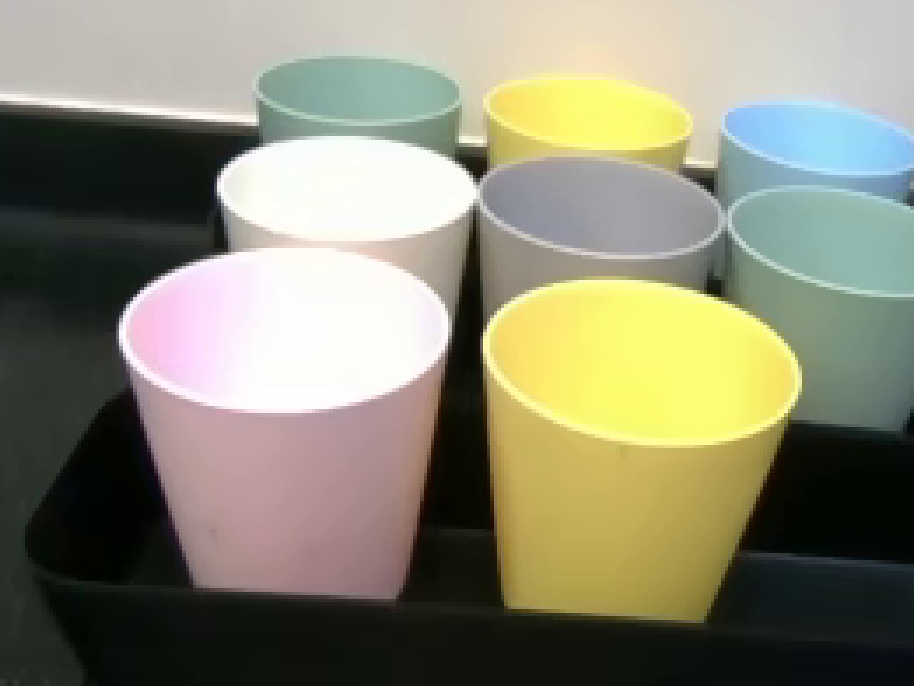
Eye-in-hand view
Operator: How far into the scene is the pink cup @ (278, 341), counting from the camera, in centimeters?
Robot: Estimated at 29.9 centimeters.
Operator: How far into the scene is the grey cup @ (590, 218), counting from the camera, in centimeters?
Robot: Estimated at 37.2 centimeters.
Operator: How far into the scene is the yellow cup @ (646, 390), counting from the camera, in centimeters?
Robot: Estimated at 31.3 centimeters.
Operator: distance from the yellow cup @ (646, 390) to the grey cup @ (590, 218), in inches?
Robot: Just about 3.3 inches.
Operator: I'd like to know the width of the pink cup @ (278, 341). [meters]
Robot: I'd say 0.065 meters.
